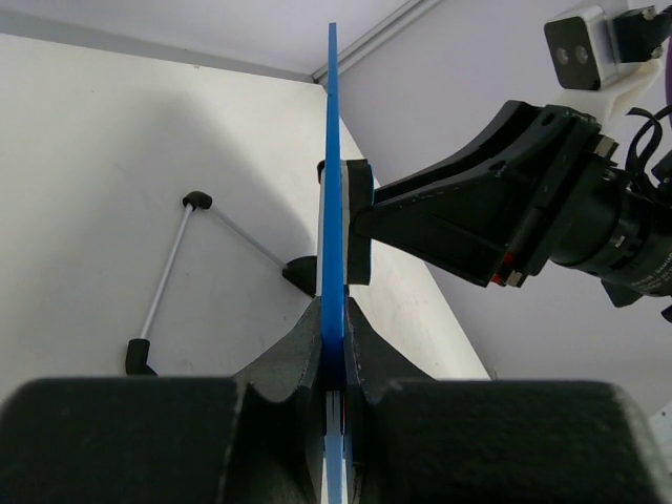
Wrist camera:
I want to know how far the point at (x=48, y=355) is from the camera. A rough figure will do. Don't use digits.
One hundred eighty-five millimetres
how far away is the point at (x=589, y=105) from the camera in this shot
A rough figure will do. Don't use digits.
Two hundred nineteen millimetres
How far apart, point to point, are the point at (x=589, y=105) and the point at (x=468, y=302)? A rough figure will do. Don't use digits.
Seven hundred eleven millimetres
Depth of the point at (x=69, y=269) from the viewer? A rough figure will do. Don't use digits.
Two hundred eleven millimetres
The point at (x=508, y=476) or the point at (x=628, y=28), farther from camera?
The point at (x=628, y=28)
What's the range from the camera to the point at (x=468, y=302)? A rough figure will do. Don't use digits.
Eight hundred ninety-one millimetres
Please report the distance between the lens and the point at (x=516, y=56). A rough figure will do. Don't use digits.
Seven hundred twelve millimetres
